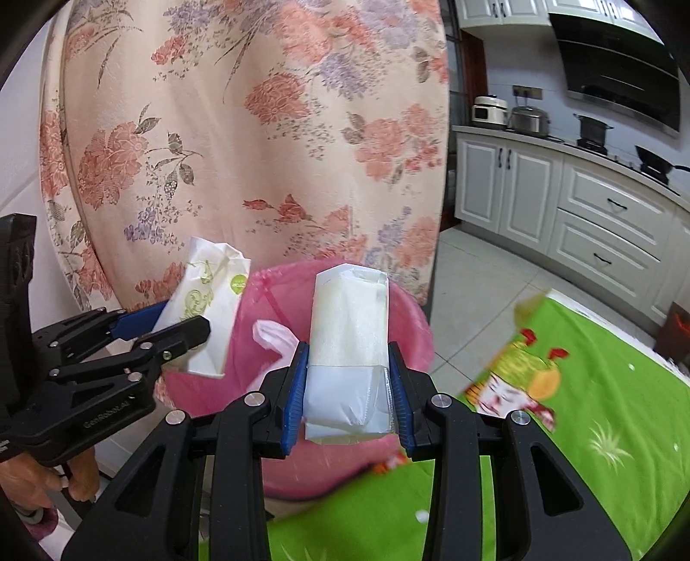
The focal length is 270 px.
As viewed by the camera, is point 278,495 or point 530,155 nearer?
point 278,495

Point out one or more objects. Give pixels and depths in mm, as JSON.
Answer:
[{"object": "carton", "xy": [348, 345], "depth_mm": 102}]

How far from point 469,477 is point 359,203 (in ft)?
1.311

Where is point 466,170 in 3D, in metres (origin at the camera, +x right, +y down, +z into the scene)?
(0.810, -0.778, 1.554)

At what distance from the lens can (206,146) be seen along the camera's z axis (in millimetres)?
271

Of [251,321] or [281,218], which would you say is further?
[281,218]

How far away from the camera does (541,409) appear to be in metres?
0.188

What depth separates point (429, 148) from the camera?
449 millimetres

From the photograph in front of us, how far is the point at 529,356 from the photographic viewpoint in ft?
0.799

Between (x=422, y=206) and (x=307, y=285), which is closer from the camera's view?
(x=307, y=285)

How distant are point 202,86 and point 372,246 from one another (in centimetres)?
37.6

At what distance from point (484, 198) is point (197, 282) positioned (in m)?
1.806

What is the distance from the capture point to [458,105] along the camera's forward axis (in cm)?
160.9

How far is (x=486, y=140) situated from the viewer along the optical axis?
1311 millimetres

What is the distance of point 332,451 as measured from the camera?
0.133m

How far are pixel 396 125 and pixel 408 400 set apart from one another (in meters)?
0.443

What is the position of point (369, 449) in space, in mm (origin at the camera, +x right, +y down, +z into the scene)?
(14, 98, 138)

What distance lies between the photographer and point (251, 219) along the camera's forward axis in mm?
353
